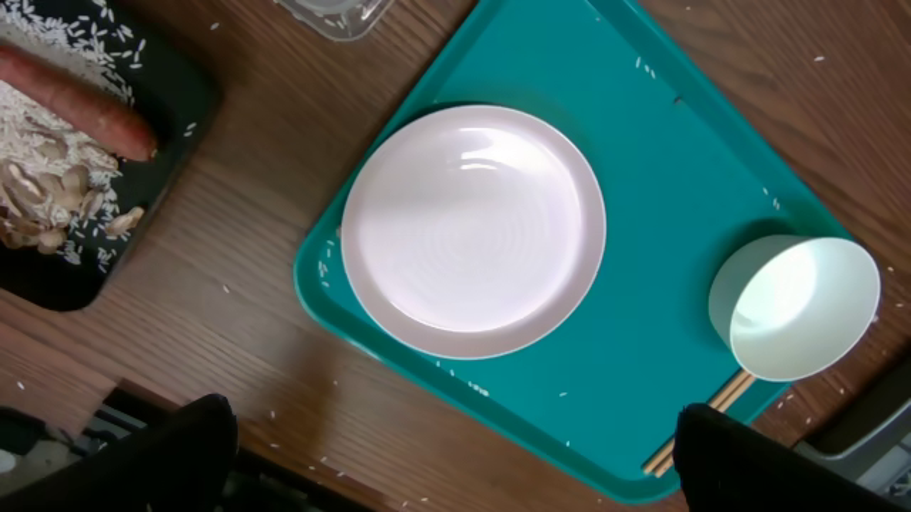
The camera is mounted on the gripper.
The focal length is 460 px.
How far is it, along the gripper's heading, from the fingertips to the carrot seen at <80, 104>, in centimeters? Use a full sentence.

The gripper's remaining advance to be level with the carrot seen at <80, 104> is 19.8 centimeters.

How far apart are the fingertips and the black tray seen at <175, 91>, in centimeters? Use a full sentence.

The Euclidean distance from the gripper fingertips to the black tray seen at <175, 91> is 28.9 centimeters.

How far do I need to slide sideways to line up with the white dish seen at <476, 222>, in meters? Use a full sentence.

Lining my fingers up with the white dish seen at <476, 222> takes a sideways move of 0.013 meters right.

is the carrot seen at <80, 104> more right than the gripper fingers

No.

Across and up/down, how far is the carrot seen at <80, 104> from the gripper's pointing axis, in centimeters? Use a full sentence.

To line the gripper up with the carrot seen at <80, 104> in its own frame, it should move 21.2 centimeters left and 3.6 centimeters up.

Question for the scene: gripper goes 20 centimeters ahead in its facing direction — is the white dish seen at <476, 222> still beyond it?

Yes.

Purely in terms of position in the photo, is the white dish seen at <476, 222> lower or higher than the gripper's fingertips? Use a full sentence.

The white dish seen at <476, 222> is higher in the photo.

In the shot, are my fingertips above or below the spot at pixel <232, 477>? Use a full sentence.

In the shot, the fingertips are above the spot at pixel <232, 477>.

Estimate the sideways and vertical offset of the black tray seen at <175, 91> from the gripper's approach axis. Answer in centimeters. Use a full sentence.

The sideways and vertical offset from the gripper's axis to the black tray seen at <175, 91> is 17.4 centimeters left and 4.0 centimeters up.

